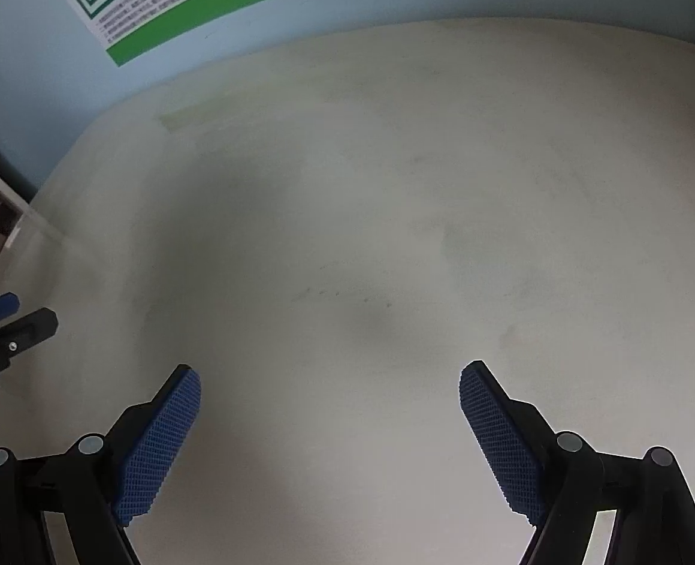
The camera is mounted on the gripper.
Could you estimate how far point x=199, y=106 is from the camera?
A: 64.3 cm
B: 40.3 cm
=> B
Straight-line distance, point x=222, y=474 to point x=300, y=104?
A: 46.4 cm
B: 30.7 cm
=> B
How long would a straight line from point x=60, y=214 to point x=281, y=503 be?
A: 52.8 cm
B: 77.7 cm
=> A
